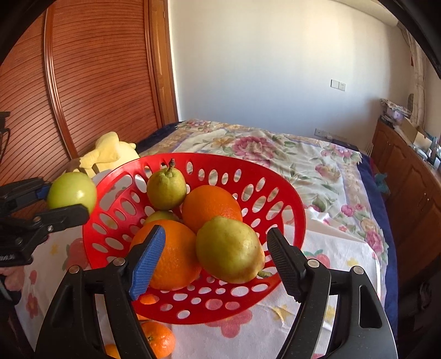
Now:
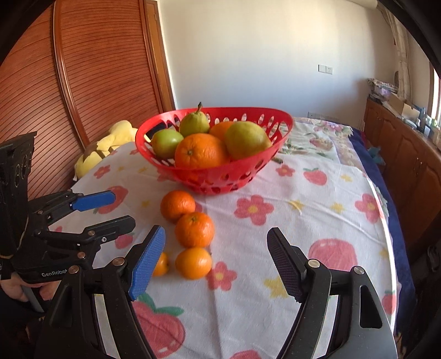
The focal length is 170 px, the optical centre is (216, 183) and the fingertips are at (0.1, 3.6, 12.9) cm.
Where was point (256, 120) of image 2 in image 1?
[253, 184]
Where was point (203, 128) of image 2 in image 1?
[177, 195]
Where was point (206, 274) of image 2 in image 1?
out of view
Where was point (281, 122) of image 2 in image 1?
[287, 203]
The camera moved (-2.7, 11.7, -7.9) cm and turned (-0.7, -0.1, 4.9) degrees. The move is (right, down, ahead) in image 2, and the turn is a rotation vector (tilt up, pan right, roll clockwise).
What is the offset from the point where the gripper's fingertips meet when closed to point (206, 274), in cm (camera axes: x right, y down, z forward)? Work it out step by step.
Same point in image 1: out of view, so can't triangulate
Depth by eye: about 16.1 cm
Right of the camera: about -1.0 cm
Down from the camera: about 9.6 cm
Offset = (right, down, depth) - fingertips = (-1.0, 9.6, 16.1) - (0.1, 3.6, 12.9) = (-1.1, 6.0, 3.2) cm
Would closing now pinch that exact spot? no
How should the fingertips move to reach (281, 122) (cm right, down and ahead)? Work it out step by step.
Same point in image 1: (287, 203)
Lens distortion: too large to triangulate
Depth by eye: about 25.5 cm
Right of the camera: about 10.9 cm
Down from the camera: about -10.1 cm
Offset = (right, down, depth) - fingertips = (10.9, -10.1, 25.5) - (0.1, 3.6, 12.9) = (10.8, -13.7, 12.6) cm
Would closing now pinch that exact spot? no
